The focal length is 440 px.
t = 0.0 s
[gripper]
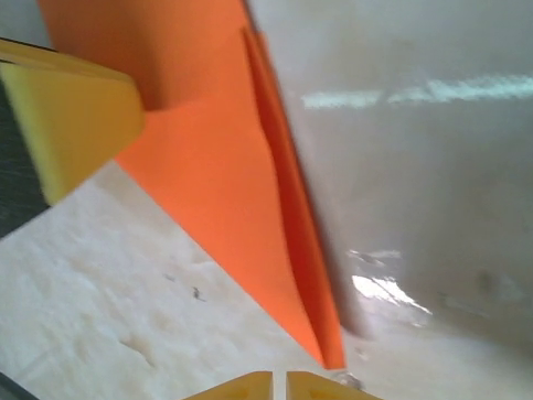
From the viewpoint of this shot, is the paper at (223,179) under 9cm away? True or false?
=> False
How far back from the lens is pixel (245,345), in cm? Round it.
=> 15cm
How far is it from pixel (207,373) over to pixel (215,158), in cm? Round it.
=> 9cm
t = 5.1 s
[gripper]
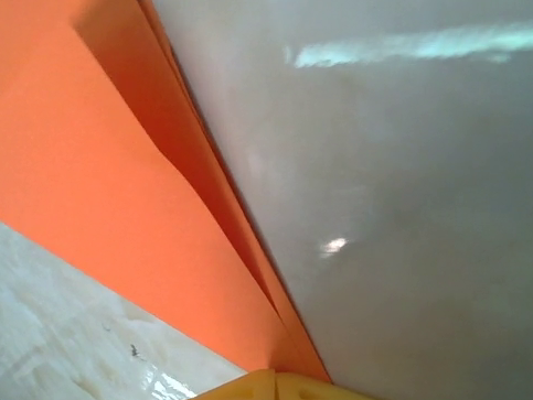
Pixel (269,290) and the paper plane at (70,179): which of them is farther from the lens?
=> The paper plane at (70,179)
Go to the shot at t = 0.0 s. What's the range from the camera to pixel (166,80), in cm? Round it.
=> 14cm
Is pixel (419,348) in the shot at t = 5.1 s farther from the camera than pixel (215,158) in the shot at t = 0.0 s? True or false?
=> False
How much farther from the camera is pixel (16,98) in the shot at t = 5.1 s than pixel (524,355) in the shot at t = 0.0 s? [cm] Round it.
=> 3cm
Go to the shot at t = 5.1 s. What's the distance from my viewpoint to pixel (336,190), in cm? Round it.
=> 7cm
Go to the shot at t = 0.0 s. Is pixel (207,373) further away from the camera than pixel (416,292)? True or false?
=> True
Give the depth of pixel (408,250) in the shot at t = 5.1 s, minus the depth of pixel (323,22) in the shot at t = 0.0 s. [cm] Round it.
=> -4cm
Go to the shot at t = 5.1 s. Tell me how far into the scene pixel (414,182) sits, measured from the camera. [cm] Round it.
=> 6cm
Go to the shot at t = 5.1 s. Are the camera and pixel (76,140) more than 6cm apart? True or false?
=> True
